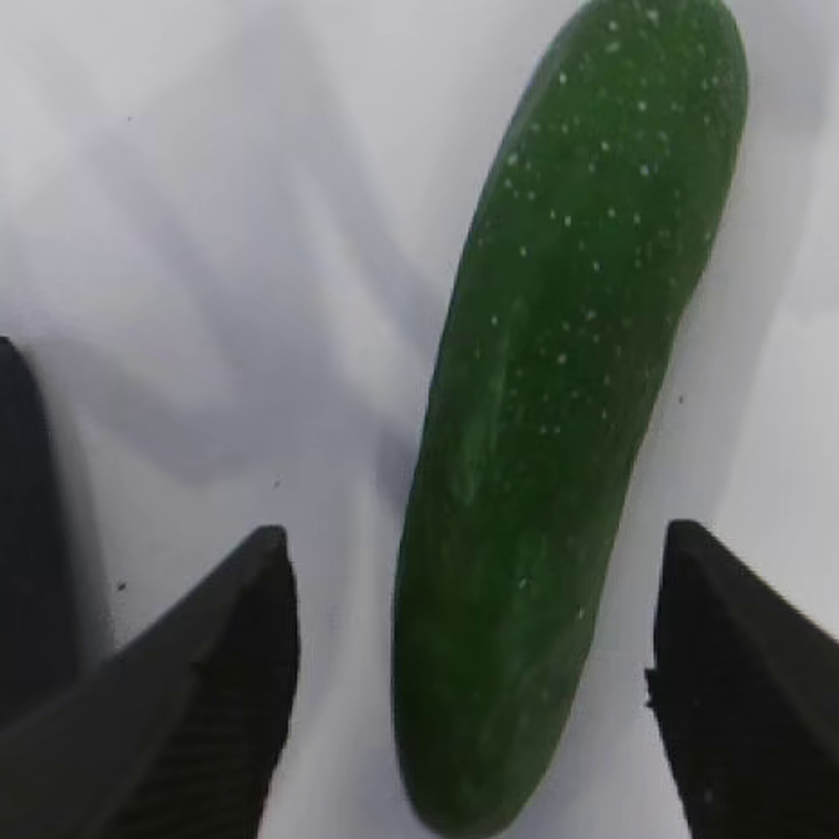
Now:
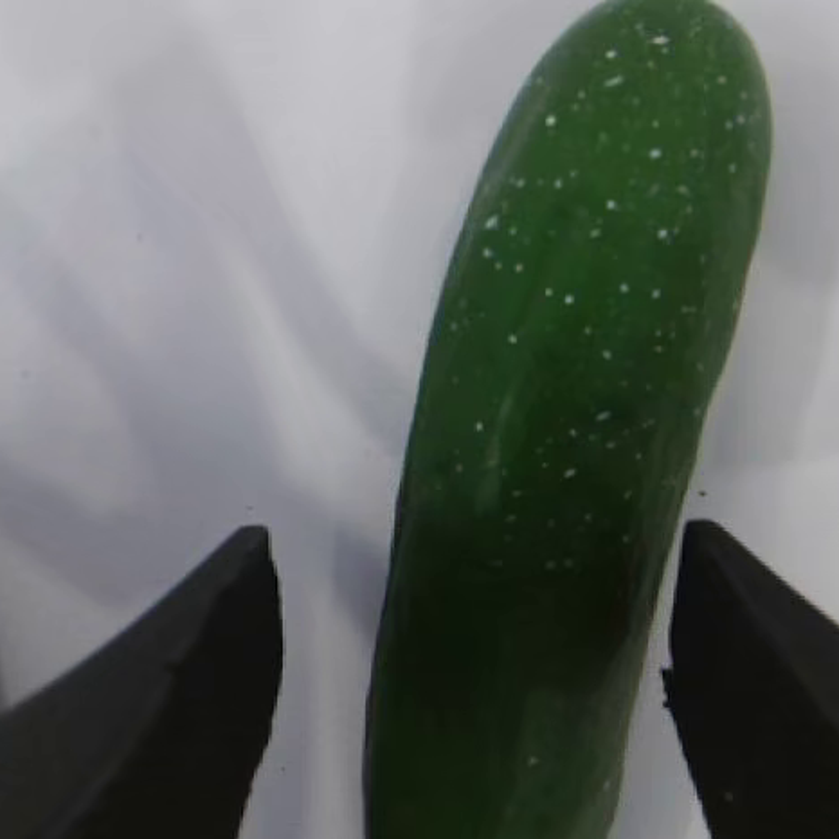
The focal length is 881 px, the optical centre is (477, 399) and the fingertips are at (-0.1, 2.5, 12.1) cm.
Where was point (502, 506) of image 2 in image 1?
[507, 383]
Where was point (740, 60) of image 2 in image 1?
[718, 31]
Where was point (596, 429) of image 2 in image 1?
[585, 325]
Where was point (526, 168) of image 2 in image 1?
[542, 115]
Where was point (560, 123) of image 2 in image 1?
[570, 80]
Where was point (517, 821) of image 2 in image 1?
[511, 630]
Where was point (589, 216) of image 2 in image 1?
[588, 155]
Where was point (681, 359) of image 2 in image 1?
[656, 274]
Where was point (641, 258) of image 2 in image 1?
[627, 190]
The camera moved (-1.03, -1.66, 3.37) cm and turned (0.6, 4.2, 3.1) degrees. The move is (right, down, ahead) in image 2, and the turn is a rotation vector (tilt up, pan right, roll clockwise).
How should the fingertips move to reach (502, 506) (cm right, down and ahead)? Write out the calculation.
Same point in image 1: (507, 383)
Lens distortion: small
With the camera's turn undone = (507, 383) rotated by (-0.6, -4.2, -3.1) degrees = (442, 392)
Parallax in y = 392 - 506 = -114 px
Pixels from centre = 392 - 399 = -7 px
Depth = (focal length * move down - pixels from centre * move ahead) / parallax = (881 * (-1.66) - (-7) * 3.37) / (-114) = (-1462.46 - (-23.59)) / (-114) = -1438.87 / (-114) = 12.6 cm
Right of the camera = (x - centre x) * depth / focal length = (502 - 477) * 12.6 / 881 = 0.4 cm
Down from the camera = (y - centre y) * depth / focal length = (506 - 399) * 12.6 / 881 = 1.5 cm
From the fingertips = (right, down, depth) - fingertips = (0.4, 1.5, 12.6) - (-0.1, 2.5, 12.1) = (0.5, -1.0, 0.5) cm
If I closed now, would that point be between the fingertips? maybe
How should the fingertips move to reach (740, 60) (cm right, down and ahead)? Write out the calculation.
Same point in image 1: (718, 31)
Lens distortion: small
With the camera's turn undone = (718, 31) rotated by (-0.6, -4.2, -3.1) degrees = (630, 37)
Parallax in x = 630 - 740 = -110 px
Pixels from centre = 630 - 477 = 153 px
Depth = (focal length * move right - pixels from centre * move ahead) / parallax = (881 * (-1.03) - 153 * 3.37) / (-110) = (-907.43 - 515.61) / (-110) = -1423.04 / (-110) = 12.9 cm
Right of the camera = (x - centre x) * depth / focal length = (740 - 477) * 12.9 / 881 = 3.9 cm
Down from the camera = (y - centre y) * depth / focal length = (60 - 399) * 12.9 / 881 = -5.0 cm
From the fingertips = (right, down, depth) - fingertips = (3.9, -5.0, 12.9) - (-0.1, 2.5, 12.1) = (4.0, -7.5, 0.8) cm
If I closed now, would that point be between the fingertips? no
